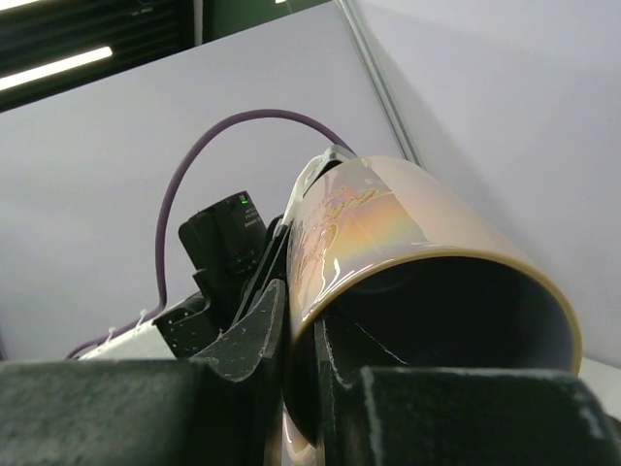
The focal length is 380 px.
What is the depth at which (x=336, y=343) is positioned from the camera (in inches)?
3.38

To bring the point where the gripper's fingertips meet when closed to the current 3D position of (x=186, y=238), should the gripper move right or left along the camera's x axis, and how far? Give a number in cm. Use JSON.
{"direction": "left", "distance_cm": 10.3}

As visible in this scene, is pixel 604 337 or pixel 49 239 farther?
pixel 49 239

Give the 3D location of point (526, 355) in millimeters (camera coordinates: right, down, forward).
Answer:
(77, 42, 133)

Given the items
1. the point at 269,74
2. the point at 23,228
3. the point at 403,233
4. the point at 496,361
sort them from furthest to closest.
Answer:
the point at 269,74 > the point at 23,228 > the point at 496,361 > the point at 403,233

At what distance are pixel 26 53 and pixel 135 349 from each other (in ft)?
9.22

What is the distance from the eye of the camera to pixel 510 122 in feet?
2.17

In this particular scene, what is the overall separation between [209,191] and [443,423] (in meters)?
0.86

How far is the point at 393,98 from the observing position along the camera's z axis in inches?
36.80

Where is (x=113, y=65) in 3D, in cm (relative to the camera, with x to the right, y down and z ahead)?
(-148.9, -128.7, 283.7)

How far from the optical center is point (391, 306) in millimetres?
185

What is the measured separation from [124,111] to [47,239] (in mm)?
309

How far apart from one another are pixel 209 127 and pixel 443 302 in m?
0.78

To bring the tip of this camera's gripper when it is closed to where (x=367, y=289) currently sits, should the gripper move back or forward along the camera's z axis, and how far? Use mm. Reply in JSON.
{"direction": "forward", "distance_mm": 44}

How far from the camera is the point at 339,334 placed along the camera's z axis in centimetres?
9.1

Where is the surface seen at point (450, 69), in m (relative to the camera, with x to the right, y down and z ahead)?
(0.272, -0.323, 0.731)

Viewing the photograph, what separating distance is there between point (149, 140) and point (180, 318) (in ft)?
1.95

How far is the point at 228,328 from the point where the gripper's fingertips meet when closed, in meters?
0.21

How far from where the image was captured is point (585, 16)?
489 mm

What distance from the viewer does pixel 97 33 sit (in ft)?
8.08

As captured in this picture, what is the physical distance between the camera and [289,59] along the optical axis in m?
0.89

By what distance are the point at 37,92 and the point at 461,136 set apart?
10.117 feet

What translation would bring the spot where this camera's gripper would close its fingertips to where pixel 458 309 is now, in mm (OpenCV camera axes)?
(68, 12, 16)

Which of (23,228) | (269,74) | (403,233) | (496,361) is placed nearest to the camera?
(403,233)

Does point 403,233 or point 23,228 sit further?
point 23,228

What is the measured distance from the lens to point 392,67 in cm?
88.7

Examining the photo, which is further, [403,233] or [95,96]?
[95,96]
